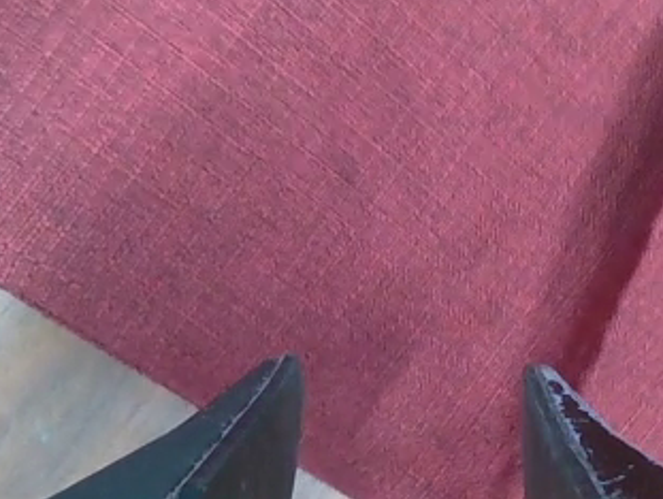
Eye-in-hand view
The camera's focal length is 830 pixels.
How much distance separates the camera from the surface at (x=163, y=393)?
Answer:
18.6 cm.
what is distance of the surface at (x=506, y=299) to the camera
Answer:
18.6 cm.
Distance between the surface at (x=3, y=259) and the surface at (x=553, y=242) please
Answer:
11.5 cm.
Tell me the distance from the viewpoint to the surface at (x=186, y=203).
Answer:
17.6 cm.
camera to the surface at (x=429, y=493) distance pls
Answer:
19.3 cm.
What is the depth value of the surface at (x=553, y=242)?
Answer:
18.3 cm.
